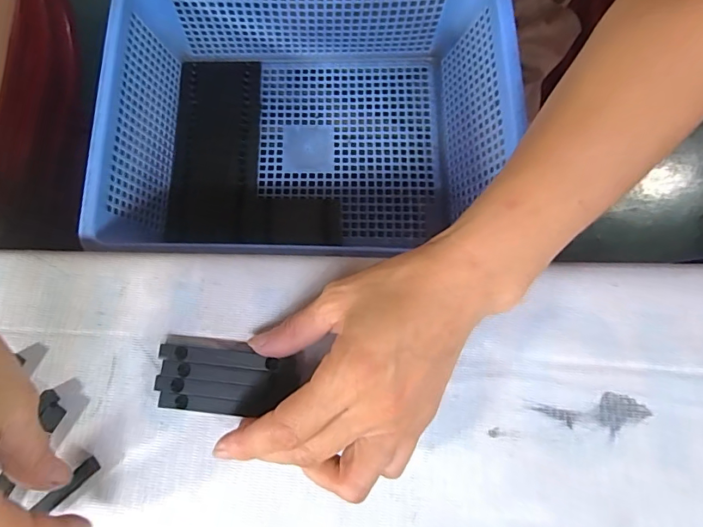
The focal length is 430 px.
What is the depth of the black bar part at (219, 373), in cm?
23.7
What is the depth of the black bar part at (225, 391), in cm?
23.5
